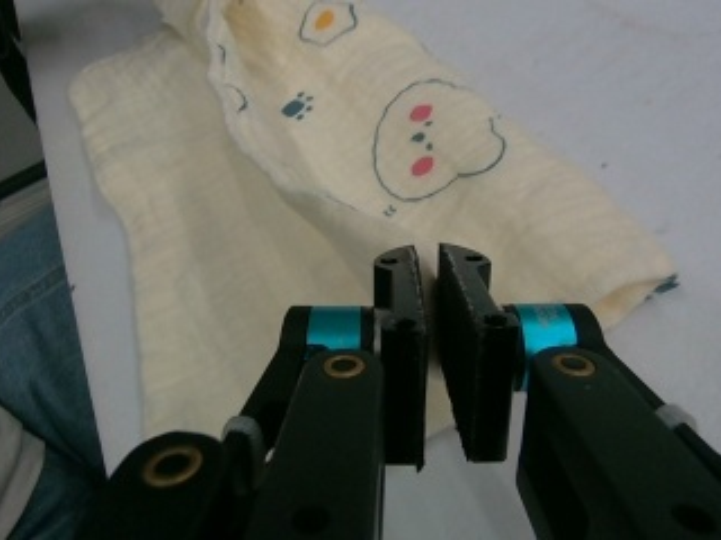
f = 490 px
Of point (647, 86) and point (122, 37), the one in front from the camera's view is point (647, 86).
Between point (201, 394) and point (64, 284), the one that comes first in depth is point (201, 394).
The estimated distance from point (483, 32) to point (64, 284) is 31 cm.
